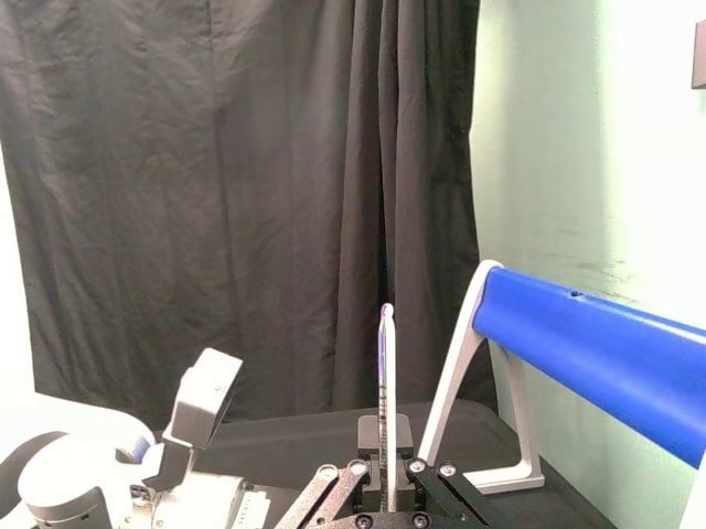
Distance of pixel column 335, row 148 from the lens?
approx. 105.3 centimetres
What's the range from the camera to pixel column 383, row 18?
approx. 86.6 centimetres
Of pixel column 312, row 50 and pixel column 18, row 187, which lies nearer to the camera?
pixel column 312, row 50
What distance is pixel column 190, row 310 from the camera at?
approx. 124.4 centimetres
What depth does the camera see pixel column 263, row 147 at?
approx. 113.5 centimetres
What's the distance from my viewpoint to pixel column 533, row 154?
approx. 100.9 centimetres
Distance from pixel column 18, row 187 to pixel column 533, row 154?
approx. 146.4 centimetres
